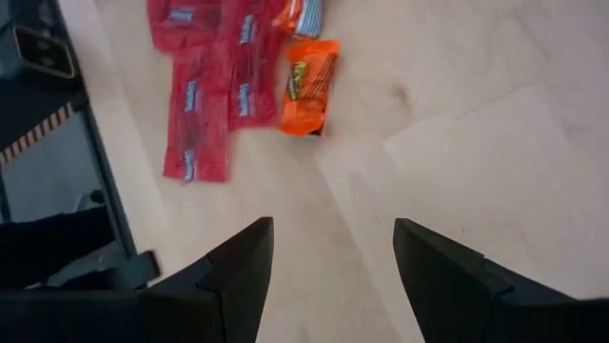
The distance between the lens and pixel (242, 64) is 9.5 inches.
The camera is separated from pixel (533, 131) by 7.2 inches.
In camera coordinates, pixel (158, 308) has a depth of 1.4 inches.
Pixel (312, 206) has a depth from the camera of 8.9 inches.
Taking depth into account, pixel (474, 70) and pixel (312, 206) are 5.5 inches apart.
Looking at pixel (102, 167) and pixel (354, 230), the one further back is pixel (102, 167).
